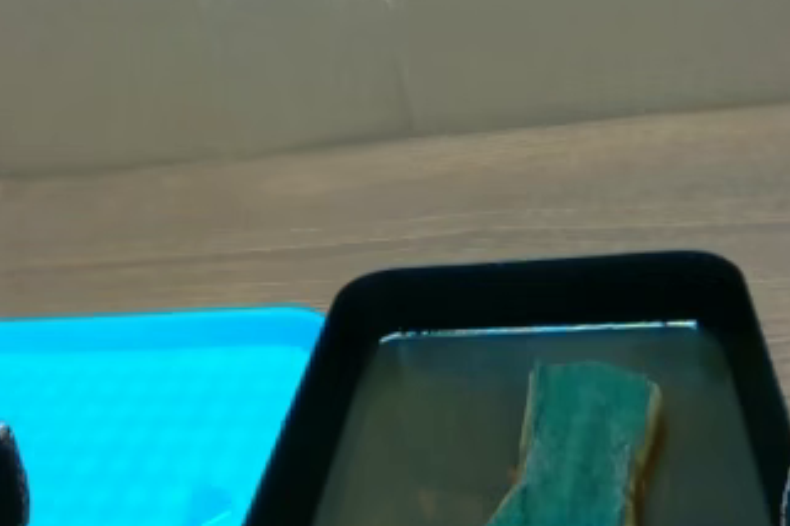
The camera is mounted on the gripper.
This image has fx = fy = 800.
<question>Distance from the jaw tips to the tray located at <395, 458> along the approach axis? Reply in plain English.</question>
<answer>The approach-axis offset between the TCP and the tray located at <395, 458> is 18.4 centimeters.</answer>
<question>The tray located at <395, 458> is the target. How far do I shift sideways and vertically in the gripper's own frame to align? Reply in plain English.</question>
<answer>The in-plane displacement from the gripper axis to the tray located at <395, 458> amounts to 0.4 centimeters to the left and 17.6 centimeters down.</answer>
